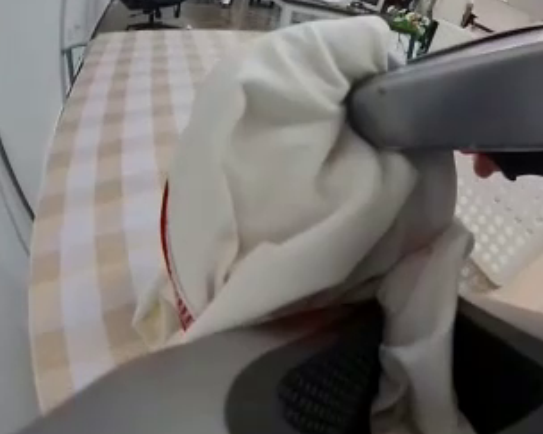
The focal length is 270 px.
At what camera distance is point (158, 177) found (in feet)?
1.04

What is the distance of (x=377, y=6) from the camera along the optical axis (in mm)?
1604

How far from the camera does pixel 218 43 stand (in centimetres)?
61.3

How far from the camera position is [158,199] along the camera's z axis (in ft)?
0.98

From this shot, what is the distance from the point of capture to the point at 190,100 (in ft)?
1.40

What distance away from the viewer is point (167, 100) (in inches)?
16.58

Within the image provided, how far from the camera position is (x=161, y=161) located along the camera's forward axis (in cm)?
33.3

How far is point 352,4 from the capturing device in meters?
1.51
